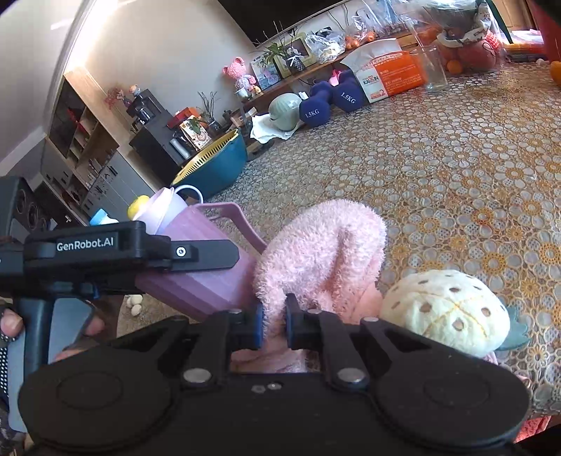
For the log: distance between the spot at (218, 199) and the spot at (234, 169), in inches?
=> Looks like 2.8in.
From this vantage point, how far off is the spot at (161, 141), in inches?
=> The spot at (161, 141) sits about 91.5in away.
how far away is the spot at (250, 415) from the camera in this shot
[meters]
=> Maybe 0.045m.
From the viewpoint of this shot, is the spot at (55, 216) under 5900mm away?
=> yep
